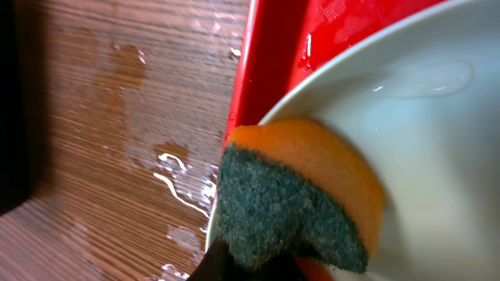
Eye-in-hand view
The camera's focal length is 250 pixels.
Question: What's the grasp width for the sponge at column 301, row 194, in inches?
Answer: My estimate is 1.7 inches.

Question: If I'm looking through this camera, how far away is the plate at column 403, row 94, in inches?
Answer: 3.2 inches, roughly.

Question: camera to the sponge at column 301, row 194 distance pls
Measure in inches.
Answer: It's about 2.8 inches away.

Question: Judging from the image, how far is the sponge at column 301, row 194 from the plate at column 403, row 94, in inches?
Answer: About 1.8 inches apart.

